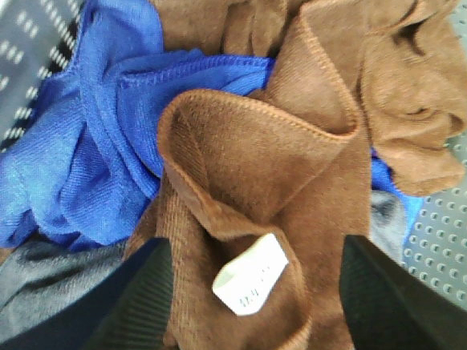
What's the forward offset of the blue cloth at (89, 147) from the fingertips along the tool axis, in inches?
3.1 inches
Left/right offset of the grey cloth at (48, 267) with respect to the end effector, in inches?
3.6 inches to the left
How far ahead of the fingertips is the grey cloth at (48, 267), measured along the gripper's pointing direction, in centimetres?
4.9 centimetres
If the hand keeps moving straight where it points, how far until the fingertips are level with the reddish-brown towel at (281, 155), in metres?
0.083 metres
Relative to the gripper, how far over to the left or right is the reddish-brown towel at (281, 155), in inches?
0.6 inches to the right
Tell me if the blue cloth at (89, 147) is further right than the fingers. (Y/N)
N
